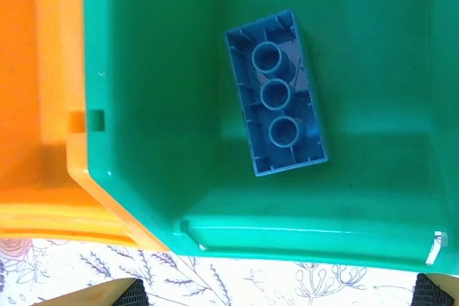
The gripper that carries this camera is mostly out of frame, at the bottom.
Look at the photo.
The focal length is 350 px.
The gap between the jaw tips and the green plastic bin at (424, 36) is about 12.3 cm.
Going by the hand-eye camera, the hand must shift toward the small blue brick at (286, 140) up.
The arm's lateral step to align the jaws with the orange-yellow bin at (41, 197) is 11.7 cm to the left.
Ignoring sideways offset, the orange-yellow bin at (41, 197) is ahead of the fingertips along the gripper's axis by 7.8 cm.
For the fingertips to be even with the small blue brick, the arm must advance 6.8 cm.
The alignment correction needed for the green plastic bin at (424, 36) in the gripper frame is 6.4 cm to the right and 5.7 cm up.
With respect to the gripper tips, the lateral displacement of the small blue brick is 0.4 cm to the right.
